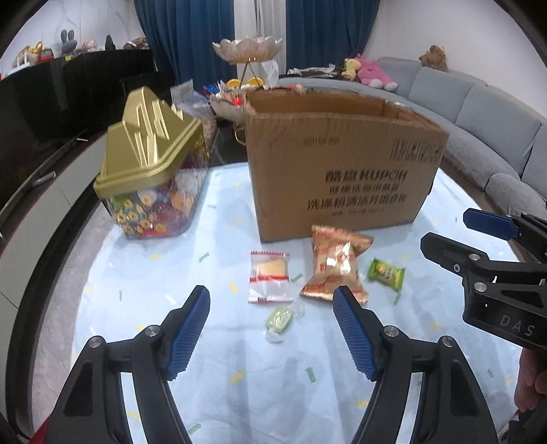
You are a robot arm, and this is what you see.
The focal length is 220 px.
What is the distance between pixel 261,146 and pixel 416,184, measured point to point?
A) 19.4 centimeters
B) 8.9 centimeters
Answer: A
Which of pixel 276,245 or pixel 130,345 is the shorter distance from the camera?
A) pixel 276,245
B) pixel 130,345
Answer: B
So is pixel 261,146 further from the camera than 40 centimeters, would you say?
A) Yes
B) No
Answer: B
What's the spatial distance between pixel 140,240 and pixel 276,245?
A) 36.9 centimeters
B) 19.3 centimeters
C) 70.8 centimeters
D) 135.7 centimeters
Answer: B
